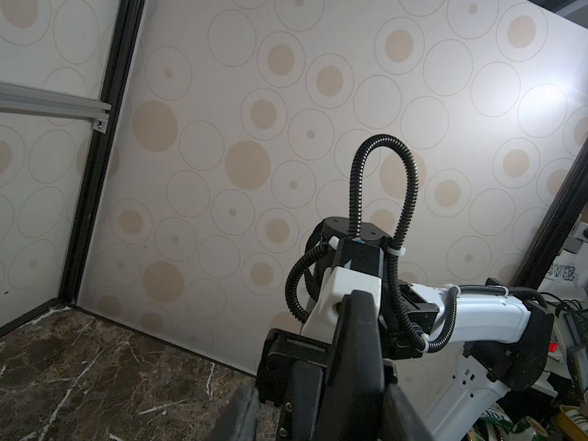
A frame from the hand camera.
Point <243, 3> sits 67.8 cm from the camera.
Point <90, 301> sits 84.3 cm from the camera.
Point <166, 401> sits 62.3 cm from the camera.
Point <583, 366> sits 63.1 cm from the camera.
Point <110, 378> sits 63.1 cm from the camera.
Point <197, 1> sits 68.7 cm from the camera.
